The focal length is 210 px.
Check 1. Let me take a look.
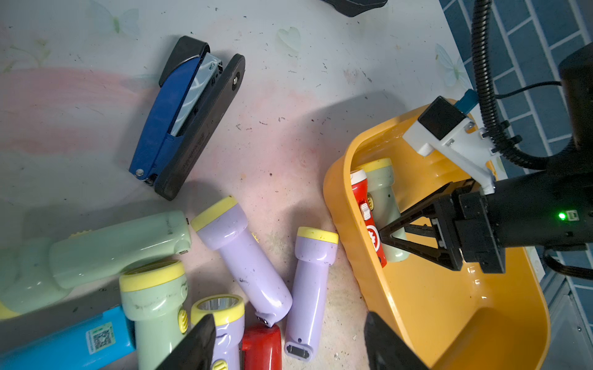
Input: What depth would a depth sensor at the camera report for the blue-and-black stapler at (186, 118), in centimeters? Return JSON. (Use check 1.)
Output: {"value_cm": 19.8}
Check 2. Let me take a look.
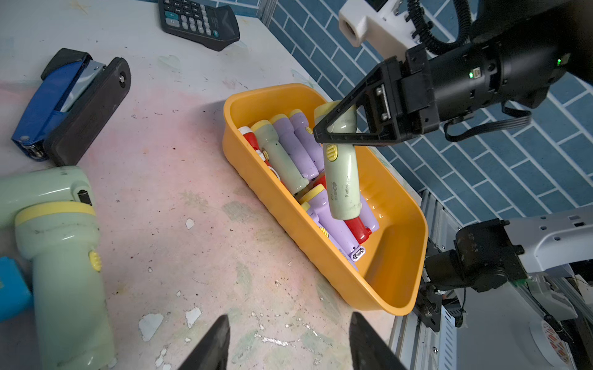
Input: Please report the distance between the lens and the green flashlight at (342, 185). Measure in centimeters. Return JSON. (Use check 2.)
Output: {"value_cm": 22.2}
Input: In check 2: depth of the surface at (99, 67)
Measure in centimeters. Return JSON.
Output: {"value_cm": 25.4}
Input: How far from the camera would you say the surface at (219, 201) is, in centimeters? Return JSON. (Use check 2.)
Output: {"value_cm": 27.8}
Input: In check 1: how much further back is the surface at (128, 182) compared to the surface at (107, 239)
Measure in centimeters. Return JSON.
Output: {"value_cm": 3.9}
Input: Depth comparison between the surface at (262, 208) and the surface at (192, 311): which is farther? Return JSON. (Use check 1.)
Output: {"value": "surface at (262, 208)"}
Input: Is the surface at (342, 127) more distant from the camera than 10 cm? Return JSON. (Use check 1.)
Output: {"value": true}
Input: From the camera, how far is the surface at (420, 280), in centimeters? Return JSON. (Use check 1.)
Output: {"value_cm": 30.9}
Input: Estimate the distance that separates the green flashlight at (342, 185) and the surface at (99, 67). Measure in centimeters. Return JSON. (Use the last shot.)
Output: {"value_cm": 32.1}
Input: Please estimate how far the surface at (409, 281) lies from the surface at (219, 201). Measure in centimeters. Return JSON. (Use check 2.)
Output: {"value_cm": 28.5}
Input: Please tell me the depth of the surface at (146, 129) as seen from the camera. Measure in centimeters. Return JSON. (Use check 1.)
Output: {"value_cm": 18.4}
